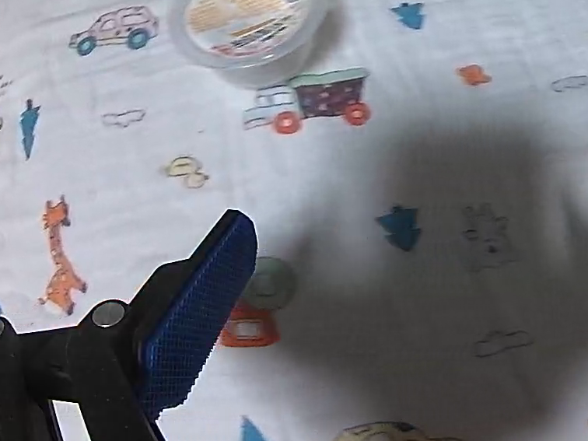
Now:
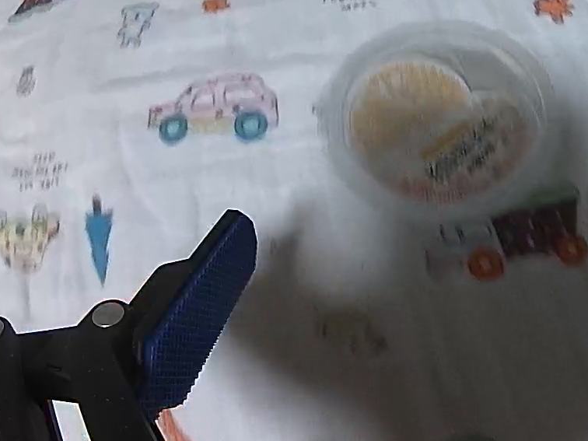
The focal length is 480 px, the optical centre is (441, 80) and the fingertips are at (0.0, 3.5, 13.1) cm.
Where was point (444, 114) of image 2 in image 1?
[260, 12]
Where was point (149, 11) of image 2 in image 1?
out of view
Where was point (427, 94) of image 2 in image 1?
out of view
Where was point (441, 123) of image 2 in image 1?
[255, 17]
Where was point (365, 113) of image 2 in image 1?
[199, 10]
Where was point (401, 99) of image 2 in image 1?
[227, 1]
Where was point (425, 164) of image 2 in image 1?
[233, 38]
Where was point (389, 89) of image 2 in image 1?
out of view
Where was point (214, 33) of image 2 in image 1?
out of view
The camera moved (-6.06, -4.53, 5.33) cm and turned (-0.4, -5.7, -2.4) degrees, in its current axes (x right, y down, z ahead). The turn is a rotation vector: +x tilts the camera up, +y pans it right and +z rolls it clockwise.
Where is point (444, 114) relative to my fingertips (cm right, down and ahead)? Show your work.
Match in image 1: (260, 12)
Lens distortion: too large to triangulate
Depth by eye ≈ 15.2 cm
Right of the camera = (x - centre x) × depth / focal length = (444 - 441) × 15.2 / 480 = 0.1 cm
Down from the camera = (y - centre y) × depth / focal length = (114 - 80) × 15.2 / 480 = 1.1 cm
From the fingertips = (right, down, depth) - fingertips = (0.1, 1.1, 15.2) - (0.0, 3.5, 13.1) = (0.1, -2.4, 2.1) cm
Is that point where the fingertips would close? no
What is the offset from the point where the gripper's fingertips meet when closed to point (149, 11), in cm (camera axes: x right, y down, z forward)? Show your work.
Match in image 1: out of view, so can't triangulate
Depth by eye ≈ 19.5 cm
Right of the camera ≈ -13.8 cm
Down from the camera ≈ -3.3 cm
From the fingertips = (right, down, depth) - fingertips = (-13.8, -3.3, 19.5) - (0.0, 3.5, 13.1) = (-13.8, -6.8, 6.4) cm
Is that point where the fingertips would close? no
